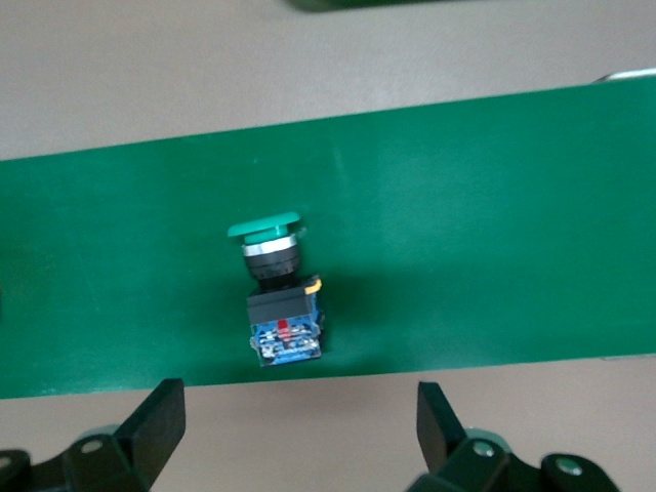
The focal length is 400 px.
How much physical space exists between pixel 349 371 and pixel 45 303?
189 mm

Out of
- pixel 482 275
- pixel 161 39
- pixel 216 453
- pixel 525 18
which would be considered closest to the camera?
pixel 482 275

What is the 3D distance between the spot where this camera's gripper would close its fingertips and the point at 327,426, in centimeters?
17.0

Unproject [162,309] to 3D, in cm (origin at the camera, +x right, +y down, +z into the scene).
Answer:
(-10.0, 3.6, 23.5)

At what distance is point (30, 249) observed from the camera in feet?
0.778

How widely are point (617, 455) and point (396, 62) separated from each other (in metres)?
0.332

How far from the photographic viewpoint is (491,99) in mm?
208

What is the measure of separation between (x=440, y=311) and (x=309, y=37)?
0.208m

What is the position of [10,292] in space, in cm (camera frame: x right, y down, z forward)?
(-19.7, 2.8, 24.2)

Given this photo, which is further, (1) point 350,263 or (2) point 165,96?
(2) point 165,96

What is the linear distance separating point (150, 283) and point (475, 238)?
188 mm

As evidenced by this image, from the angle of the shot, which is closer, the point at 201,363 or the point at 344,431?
the point at 201,363

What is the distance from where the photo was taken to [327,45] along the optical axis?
0.916ft

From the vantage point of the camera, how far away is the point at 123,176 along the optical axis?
227 millimetres

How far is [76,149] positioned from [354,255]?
0.787 feet

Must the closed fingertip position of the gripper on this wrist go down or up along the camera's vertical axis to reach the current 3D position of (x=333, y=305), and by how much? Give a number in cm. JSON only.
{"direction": "up", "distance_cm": 2.7}

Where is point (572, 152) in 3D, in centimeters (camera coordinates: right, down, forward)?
(12.8, -5.0, 20.7)

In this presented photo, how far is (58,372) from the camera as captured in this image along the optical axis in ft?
0.806

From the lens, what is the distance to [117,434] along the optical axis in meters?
0.114

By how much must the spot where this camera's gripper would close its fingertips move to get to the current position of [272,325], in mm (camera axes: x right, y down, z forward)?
(-19, -20, 39)

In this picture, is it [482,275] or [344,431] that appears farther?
[344,431]

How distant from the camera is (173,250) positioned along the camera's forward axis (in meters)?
0.230

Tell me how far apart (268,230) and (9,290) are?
0.171 meters

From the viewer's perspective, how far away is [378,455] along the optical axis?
31.1cm

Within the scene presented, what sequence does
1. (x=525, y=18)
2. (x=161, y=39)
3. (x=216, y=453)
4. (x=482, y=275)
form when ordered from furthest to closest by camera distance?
1. (x=216, y=453)
2. (x=161, y=39)
3. (x=525, y=18)
4. (x=482, y=275)

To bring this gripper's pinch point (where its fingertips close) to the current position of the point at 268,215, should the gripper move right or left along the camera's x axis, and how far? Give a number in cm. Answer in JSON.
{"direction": "left", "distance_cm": 2.4}

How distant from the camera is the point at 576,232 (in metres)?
0.212
